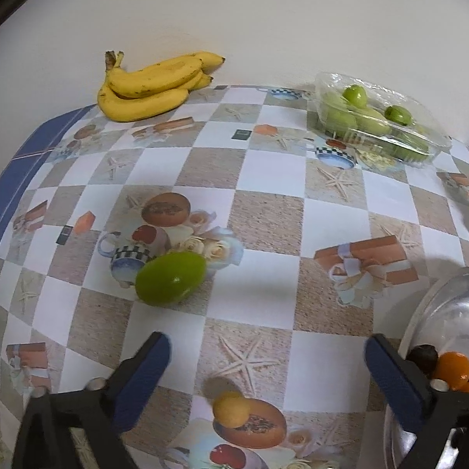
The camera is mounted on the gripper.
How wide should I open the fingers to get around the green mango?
3.4 cm

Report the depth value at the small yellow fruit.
12.9 cm

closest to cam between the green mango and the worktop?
the green mango

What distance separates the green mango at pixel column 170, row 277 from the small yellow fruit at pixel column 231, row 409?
9.6 cm

